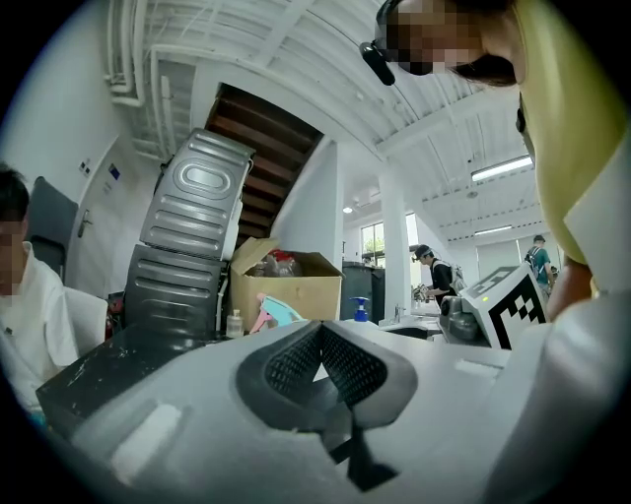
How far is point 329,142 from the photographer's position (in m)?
1.601

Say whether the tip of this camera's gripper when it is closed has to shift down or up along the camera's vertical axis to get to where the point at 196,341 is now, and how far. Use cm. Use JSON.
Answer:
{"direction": "down", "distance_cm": 25.5}

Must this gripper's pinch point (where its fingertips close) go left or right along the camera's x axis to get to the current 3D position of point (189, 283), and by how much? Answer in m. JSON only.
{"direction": "left", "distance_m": 0.669}

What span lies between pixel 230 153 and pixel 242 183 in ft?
0.786

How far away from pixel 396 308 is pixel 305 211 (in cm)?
142.7

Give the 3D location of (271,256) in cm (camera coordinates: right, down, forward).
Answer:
(-31.7, 4.4, 100.1)

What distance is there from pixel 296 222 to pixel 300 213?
0.457 feet

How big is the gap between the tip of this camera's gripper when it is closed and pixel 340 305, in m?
1.280

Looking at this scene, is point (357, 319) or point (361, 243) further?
point (361, 243)

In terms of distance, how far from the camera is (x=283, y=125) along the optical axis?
1.341 m

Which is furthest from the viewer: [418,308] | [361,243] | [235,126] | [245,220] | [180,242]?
[361,243]

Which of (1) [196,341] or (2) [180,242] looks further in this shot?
(2) [180,242]

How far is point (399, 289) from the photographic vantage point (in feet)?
4.848

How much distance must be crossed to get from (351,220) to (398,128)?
16.544 ft

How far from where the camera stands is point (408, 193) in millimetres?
2318

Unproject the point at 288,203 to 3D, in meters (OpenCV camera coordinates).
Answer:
(-0.461, -0.744, 2.275)

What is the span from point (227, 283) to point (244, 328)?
0.344 meters

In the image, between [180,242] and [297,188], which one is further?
[297,188]

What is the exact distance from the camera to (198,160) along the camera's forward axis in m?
0.684

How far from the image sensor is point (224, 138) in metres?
0.784

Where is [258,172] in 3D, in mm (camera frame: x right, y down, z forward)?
(-754, -997, 1716)

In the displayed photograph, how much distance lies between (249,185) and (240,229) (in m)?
0.792

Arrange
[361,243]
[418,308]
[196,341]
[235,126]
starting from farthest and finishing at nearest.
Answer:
1. [361,243]
2. [418,308]
3. [235,126]
4. [196,341]

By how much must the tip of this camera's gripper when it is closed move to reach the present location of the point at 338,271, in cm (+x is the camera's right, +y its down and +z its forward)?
(11.4, 6.9, 73.6)

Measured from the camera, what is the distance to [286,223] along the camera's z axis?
7.122 ft

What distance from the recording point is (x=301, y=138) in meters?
1.506

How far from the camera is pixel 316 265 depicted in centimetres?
93.9
